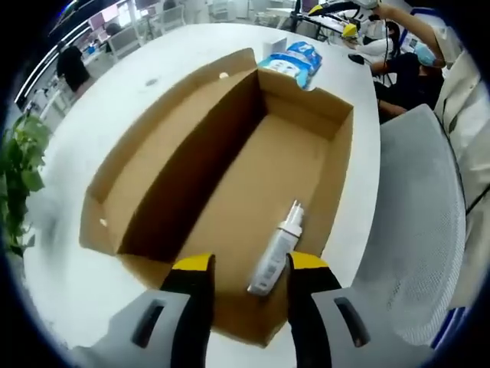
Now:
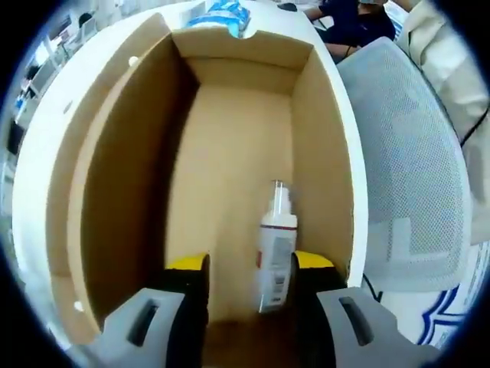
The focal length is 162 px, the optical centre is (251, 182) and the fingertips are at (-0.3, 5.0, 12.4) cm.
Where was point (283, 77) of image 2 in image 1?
[329, 126]
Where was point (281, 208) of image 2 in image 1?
[294, 220]
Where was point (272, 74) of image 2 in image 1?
[321, 122]
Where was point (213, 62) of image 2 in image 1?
[281, 100]
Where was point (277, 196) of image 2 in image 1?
[294, 211]
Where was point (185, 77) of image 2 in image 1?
[258, 102]
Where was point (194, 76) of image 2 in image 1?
[266, 104]
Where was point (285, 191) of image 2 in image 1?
[301, 210]
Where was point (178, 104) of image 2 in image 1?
[247, 121]
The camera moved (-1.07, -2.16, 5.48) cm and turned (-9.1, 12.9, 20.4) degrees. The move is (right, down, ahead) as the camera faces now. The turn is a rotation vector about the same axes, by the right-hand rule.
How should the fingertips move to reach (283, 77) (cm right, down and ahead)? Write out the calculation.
Match in image 1: (329, 126)
Lens distortion: too large to triangulate
Depth ~ 16.6 cm
Right of the camera ~ 4.0 cm
Down from the camera ~ -13.0 cm
Offset = (right, down, depth) - fingertips = (4.0, -13.0, 16.6) - (-0.3, 5.0, 12.4) = (4.3, -18.0, 4.2) cm
Would closing now pinch that exact spot? no
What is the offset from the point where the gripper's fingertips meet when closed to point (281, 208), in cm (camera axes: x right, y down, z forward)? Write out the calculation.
Match in image 1: (294, 220)
Lens distortion: small
With the camera's turn undone = (294, 220) rotated by (9.1, -12.9, -20.4) degrees = (262, 183)
Shift in y = 183 - 208 = -25 px
Pixels from centre = 183 - 182 = 1 px
Depth = (focal length * move down - pixels from centre * move ahead) / shift = (162 * (-2.16) - 1 * 5.48) / (-25) = (-349.92 - 5.48) / (-25) = -355.4 / (-25) = 14.2 cm
Right of the camera = (x - centre x) * depth / focal length = (281 - 251) * 14.2 / 162 = 2.6 cm
Down from the camera = (y - centre y) * depth / focal length = (208 - 182) * 14.2 / 162 = 2.3 cm
Offset = (right, down, depth) - fingertips = (2.6, 2.3, 14.2) - (-0.3, 5.0, 12.4) = (2.9, -2.7, 1.8) cm
Would closing now pinch that exact spot? no
